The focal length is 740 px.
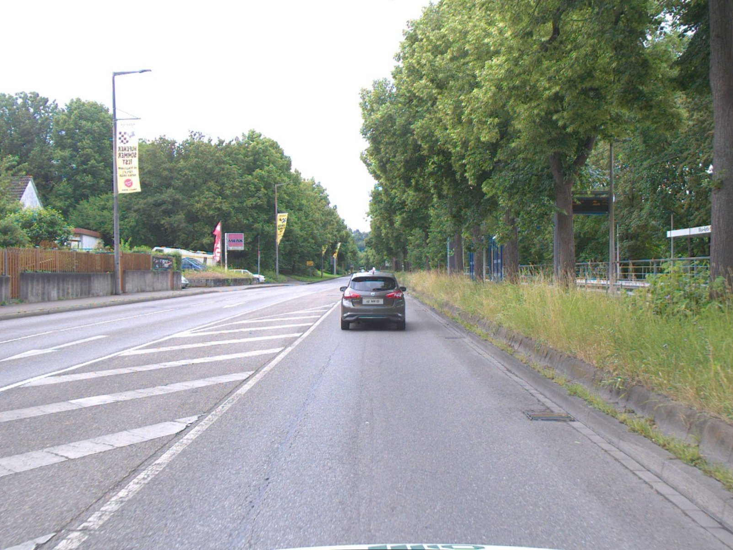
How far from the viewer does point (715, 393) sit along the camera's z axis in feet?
20.1

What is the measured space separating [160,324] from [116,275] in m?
19.5

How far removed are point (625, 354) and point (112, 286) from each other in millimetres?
34351

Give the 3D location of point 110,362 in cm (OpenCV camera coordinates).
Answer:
(-420, 137, 1229)

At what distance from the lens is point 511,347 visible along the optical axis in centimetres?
1364

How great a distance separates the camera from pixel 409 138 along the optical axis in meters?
25.6

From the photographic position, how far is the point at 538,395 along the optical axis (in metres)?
9.44

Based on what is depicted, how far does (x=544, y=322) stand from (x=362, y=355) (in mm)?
3439

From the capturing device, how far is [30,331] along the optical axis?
18554 mm

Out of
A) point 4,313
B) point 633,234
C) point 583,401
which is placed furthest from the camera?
point 633,234

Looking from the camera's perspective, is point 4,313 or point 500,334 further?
point 4,313

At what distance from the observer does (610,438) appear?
272 inches

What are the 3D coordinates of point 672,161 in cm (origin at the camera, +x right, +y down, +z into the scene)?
(1833, -650, 4367)

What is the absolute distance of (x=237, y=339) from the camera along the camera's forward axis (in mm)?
16729

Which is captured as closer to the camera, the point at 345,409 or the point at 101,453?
the point at 101,453

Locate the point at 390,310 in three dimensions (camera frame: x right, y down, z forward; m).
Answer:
(0.61, 0.86, 19.06)

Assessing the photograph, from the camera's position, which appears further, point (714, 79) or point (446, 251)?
point (446, 251)

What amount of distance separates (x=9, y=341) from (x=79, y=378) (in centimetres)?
661

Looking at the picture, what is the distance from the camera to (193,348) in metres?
15.0

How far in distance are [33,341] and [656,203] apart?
38.7 metres

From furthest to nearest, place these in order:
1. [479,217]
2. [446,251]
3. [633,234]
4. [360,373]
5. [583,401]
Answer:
[633,234], [446,251], [479,217], [360,373], [583,401]

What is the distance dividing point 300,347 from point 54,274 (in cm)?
2080

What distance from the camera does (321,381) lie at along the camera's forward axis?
10554 millimetres
